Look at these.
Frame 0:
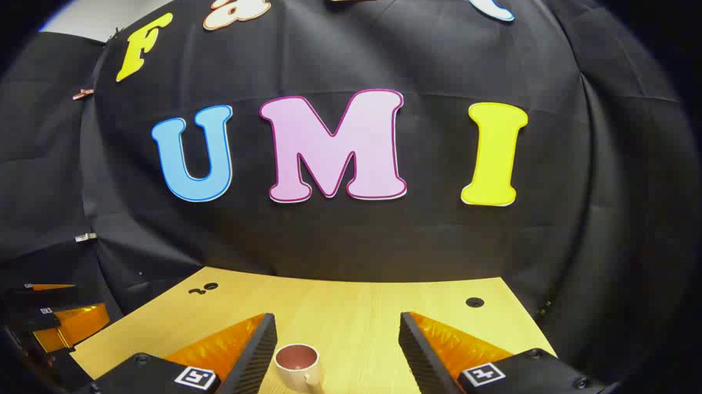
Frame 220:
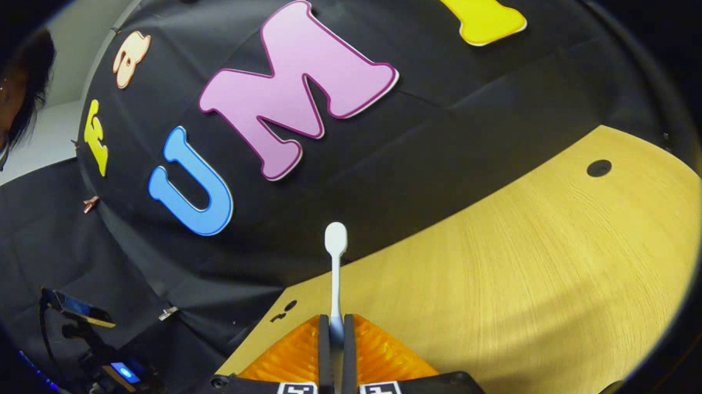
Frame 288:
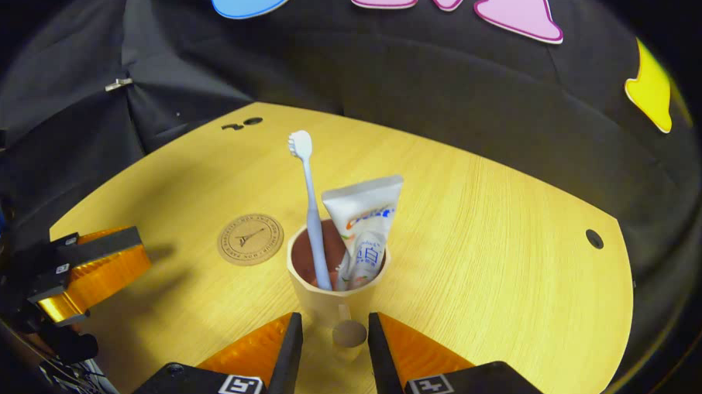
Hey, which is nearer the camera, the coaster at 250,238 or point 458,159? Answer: the coaster at 250,238
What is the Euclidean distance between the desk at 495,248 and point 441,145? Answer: 11.5 inches
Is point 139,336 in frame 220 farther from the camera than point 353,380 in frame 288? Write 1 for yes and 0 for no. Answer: 1
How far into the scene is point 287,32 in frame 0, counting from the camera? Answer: 21.3 inches
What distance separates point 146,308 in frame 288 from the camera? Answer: 7.5 inches
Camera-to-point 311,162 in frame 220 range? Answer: 20.1 inches
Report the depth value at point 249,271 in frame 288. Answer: 10.0 inches
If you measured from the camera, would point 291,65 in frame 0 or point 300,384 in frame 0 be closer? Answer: point 300,384 in frame 0
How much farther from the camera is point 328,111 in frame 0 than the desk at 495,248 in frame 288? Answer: 11.9 inches
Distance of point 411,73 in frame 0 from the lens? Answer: 21.4 inches
